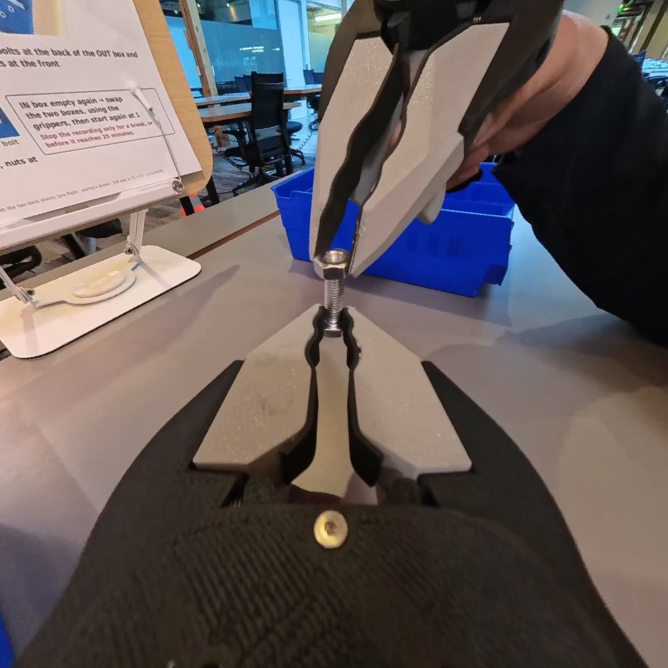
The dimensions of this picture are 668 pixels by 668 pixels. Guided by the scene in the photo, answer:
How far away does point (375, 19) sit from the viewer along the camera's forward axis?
125 mm

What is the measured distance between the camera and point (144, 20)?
27.5 centimetres

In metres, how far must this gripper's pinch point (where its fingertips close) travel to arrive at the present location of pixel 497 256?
0.226

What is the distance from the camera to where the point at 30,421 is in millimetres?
238

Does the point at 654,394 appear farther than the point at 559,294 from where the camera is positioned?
No

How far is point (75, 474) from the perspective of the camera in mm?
204

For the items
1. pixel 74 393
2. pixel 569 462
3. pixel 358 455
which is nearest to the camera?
pixel 358 455

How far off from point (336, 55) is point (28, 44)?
27.7 cm

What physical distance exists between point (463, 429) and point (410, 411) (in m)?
0.014

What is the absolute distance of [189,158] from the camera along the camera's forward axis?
0.331 metres

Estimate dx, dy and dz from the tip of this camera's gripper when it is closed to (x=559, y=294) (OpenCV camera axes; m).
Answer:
(0.273, -0.034, 0.187)

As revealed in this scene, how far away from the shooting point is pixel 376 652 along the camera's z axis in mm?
38

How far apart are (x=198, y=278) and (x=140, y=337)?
4.86 inches

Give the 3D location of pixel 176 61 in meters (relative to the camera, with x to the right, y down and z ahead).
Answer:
(-0.172, -0.297, 0.306)

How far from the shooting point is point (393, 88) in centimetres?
12.4

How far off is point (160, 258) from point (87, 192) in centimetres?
18.4

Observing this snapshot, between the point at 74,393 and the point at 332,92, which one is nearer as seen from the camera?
the point at 332,92

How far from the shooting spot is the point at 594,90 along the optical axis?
0.158 m

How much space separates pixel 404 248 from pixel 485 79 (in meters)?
0.233

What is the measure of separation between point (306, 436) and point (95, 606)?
0.044 metres

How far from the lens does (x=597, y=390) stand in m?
0.238

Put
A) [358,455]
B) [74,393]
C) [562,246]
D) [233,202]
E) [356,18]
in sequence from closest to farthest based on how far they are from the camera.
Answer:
1. [358,455]
2. [356,18]
3. [562,246]
4. [74,393]
5. [233,202]

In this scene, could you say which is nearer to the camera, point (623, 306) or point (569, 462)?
point (569, 462)

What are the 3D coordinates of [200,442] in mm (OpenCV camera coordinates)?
(-33, 27, 69)

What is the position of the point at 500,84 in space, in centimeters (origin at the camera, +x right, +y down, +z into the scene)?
(5.8, -8.8, 9.8)

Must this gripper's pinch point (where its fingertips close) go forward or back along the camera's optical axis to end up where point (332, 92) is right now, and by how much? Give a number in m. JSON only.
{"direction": "back", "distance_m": 0.022}

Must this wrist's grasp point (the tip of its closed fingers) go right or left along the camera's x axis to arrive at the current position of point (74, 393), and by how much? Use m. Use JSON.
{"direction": "left", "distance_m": 0.239}
